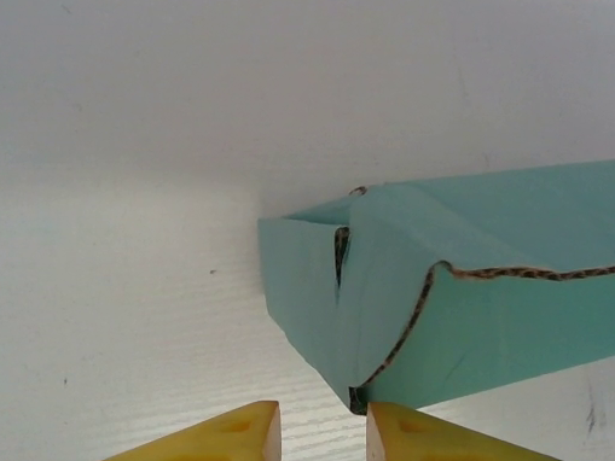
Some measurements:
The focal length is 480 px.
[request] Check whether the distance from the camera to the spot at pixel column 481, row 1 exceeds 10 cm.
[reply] yes
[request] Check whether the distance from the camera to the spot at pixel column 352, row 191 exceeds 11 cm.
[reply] yes
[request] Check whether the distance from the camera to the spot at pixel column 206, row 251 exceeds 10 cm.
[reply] yes
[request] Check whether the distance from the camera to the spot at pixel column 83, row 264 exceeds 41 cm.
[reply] no
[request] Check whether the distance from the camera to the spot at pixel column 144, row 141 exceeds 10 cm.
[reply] yes
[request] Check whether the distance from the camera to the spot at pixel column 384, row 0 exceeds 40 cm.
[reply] no
